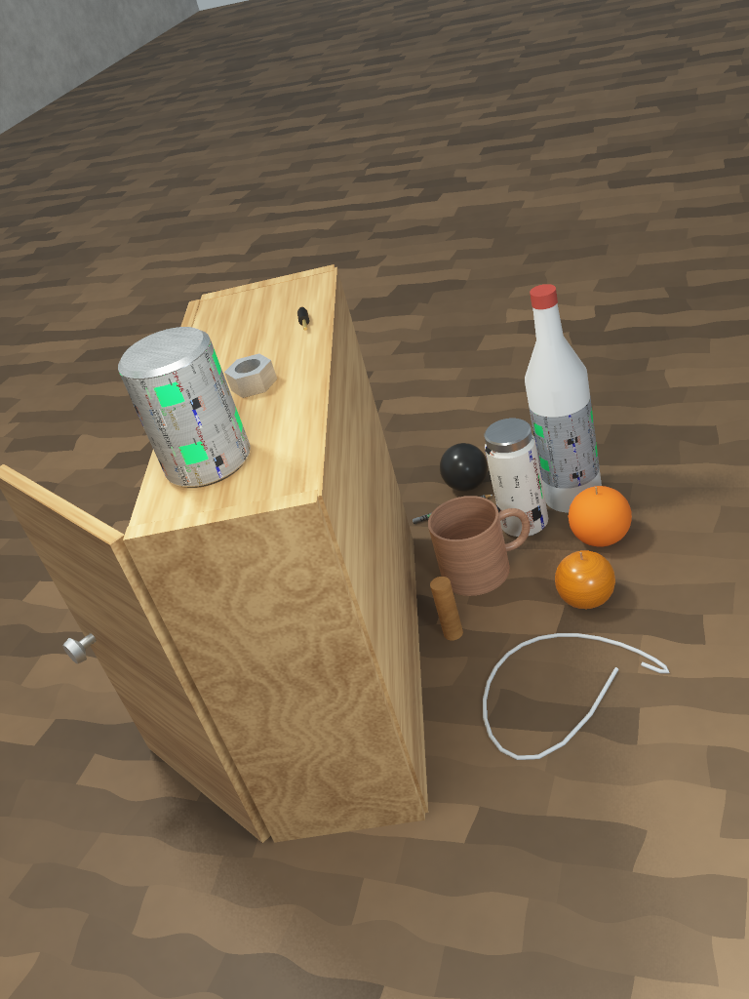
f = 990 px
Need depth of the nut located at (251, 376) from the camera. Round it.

Approximately 0.9 meters

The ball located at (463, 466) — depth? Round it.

Approximately 1.3 meters

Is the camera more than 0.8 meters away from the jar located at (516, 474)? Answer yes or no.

Yes

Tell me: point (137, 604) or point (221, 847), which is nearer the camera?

Point (137, 604)

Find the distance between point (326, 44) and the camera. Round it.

Approximately 4.0 meters

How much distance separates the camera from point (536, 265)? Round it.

Approximately 1.9 meters

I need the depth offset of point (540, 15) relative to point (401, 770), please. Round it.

Approximately 2.6 meters

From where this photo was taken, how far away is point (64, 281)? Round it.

Approximately 2.5 meters

